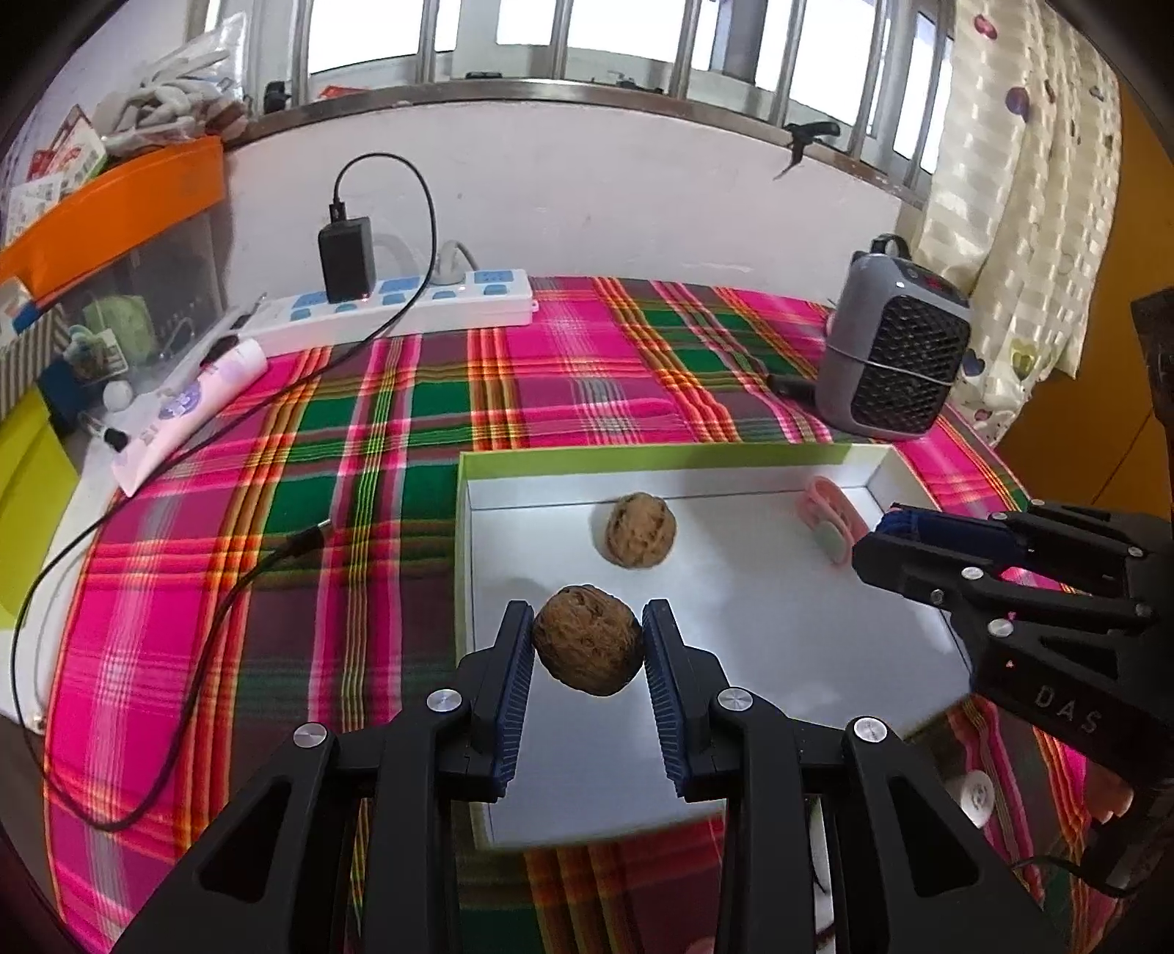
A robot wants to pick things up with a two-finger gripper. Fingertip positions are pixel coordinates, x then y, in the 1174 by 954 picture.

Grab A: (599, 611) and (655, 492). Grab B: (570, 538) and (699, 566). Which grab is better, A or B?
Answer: B

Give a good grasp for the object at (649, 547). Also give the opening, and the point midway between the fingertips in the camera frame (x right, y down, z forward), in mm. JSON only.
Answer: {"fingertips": [[580, 530], [692, 564]], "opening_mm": 50, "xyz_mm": [21, 21, 192]}

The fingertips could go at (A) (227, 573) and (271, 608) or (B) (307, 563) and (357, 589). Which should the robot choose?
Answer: A

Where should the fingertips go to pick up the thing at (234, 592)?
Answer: [[225, 589], [264, 616]]

